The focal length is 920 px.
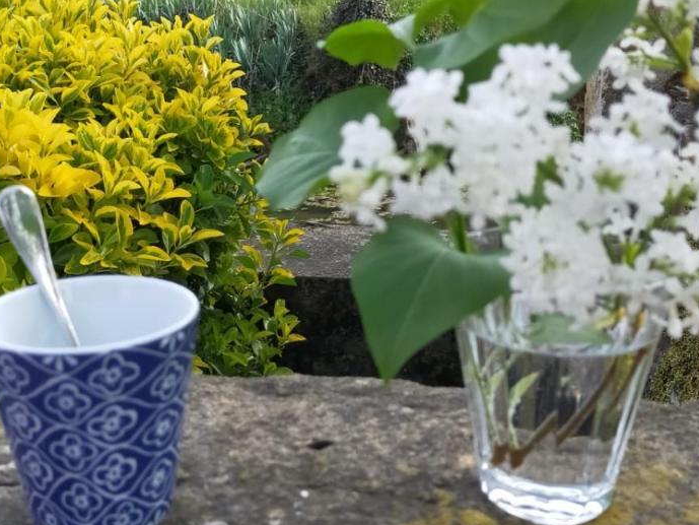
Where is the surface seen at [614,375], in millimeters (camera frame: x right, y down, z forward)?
(217, 92, 765)

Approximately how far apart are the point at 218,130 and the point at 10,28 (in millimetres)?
483

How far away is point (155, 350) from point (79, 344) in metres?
0.15

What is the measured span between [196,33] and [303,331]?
2.73 feet

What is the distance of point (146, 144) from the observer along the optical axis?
5.49ft

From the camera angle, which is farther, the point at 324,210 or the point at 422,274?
the point at 324,210

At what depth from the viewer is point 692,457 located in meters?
0.97

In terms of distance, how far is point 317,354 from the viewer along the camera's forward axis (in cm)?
247

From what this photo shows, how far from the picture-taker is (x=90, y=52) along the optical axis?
75.0 inches

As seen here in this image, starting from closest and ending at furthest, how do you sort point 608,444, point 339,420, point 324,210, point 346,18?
1. point 608,444
2. point 339,420
3. point 324,210
4. point 346,18

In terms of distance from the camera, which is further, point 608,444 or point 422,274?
point 608,444

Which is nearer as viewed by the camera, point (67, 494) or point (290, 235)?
point (67, 494)

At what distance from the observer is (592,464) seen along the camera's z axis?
2.67 feet

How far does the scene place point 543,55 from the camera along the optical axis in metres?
0.59

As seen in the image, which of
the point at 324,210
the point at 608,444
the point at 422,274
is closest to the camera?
the point at 422,274

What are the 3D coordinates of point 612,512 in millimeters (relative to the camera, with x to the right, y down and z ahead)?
(244, 232, 871)

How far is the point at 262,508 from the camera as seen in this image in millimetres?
877

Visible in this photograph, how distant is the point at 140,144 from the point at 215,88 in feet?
1.67

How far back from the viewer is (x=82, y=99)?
187 cm

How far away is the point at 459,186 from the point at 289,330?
1603 mm

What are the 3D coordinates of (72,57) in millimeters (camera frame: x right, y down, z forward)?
(-579, -428, 1888)

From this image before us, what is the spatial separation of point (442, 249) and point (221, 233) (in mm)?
1210

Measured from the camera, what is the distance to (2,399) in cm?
73
